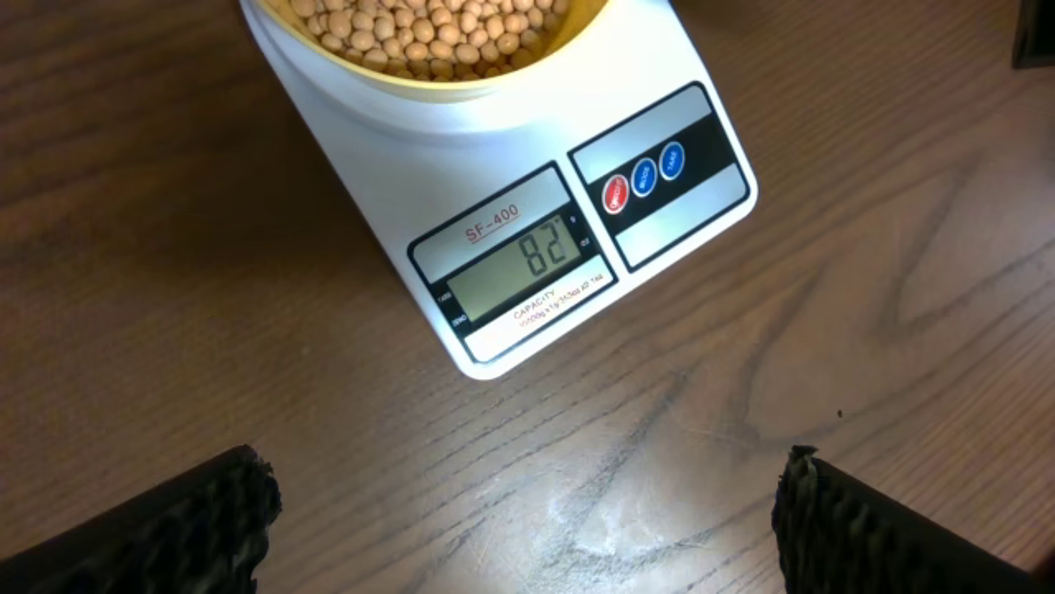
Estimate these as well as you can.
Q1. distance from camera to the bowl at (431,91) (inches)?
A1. About 6.4in

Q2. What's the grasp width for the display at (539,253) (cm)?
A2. About 1.8cm

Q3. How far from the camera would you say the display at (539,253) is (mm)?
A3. About 212mm

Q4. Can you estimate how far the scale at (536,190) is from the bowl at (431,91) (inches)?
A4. About 2.4in

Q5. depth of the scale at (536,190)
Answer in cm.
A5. About 20.9cm

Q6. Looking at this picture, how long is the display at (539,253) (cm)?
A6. About 5.1cm

